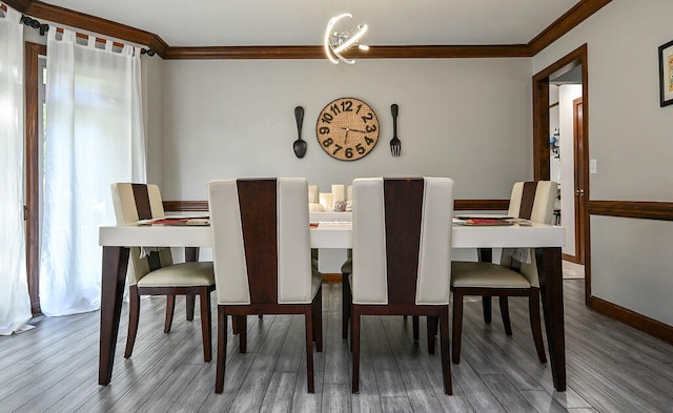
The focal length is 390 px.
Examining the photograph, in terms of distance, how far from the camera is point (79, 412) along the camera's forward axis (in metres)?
1.57

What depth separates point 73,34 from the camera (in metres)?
3.15

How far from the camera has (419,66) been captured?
4.06 meters

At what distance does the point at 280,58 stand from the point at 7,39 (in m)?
2.19

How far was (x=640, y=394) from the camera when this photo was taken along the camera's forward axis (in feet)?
5.51

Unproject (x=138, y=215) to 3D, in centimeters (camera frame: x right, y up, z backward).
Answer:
(-116, -6, -229)

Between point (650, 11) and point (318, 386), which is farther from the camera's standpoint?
point (650, 11)

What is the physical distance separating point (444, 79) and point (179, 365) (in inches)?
139

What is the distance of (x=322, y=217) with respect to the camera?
293 centimetres

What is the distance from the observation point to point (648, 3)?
2518mm

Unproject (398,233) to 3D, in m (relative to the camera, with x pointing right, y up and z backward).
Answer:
(0.26, -0.11, -1.62)

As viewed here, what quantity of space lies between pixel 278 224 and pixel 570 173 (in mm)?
4983

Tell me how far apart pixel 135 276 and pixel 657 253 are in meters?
3.12

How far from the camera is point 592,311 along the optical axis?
2979 millimetres

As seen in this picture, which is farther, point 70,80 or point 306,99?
point 306,99

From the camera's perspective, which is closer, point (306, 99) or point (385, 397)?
point (385, 397)

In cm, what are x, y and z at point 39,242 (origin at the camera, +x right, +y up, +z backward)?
(-230, -28, -303)

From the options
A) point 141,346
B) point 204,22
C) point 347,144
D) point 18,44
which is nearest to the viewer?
point 141,346

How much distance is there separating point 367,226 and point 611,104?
7.97 ft

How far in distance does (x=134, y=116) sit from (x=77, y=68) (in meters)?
0.54

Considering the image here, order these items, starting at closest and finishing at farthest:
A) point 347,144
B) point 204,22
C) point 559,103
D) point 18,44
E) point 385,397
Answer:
point 385,397
point 18,44
point 204,22
point 347,144
point 559,103

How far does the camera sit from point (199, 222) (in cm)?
193

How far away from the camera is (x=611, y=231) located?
2.86 meters
